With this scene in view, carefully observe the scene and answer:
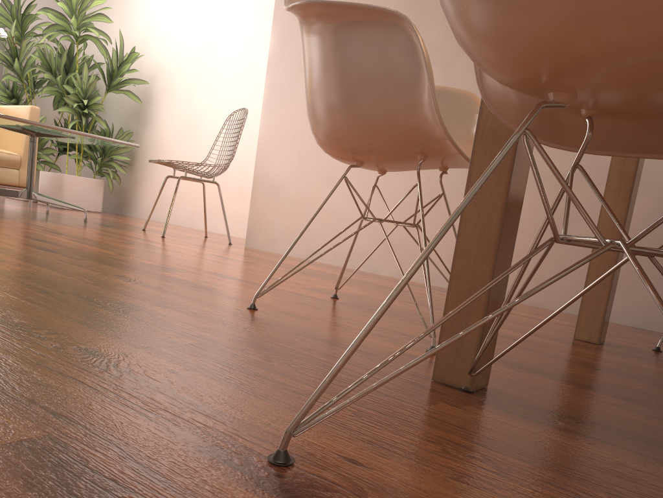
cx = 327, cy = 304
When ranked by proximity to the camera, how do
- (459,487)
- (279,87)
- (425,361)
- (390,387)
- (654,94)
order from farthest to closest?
(279,87), (425,361), (390,387), (459,487), (654,94)

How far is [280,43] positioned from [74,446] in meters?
3.39

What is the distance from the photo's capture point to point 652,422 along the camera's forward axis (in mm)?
953

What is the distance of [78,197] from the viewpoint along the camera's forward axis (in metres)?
5.20

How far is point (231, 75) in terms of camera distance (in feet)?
15.6

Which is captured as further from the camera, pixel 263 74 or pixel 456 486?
pixel 263 74

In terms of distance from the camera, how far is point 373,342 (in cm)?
127

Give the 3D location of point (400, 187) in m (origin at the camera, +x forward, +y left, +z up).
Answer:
(3.00, -0.38, 0.61)

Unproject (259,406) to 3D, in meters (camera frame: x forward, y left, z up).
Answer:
(0.75, 0.09, -0.13)

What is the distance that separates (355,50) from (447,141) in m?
0.29

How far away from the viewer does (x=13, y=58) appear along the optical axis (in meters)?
5.27

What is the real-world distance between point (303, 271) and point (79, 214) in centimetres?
275

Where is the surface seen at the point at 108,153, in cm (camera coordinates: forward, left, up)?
(540, 207, 143)

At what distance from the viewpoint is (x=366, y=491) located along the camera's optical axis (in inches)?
21.9

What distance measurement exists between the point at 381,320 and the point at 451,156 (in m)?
0.48

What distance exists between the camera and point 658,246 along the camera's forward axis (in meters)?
2.29

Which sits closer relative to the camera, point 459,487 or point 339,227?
point 459,487

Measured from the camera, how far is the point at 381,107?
4.21 ft

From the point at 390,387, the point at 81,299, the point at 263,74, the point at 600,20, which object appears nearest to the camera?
the point at 600,20

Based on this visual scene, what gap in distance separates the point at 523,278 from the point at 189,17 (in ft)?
13.2

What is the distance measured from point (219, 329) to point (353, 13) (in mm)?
736

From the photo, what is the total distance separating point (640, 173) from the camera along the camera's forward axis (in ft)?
5.56

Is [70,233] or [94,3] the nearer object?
[70,233]
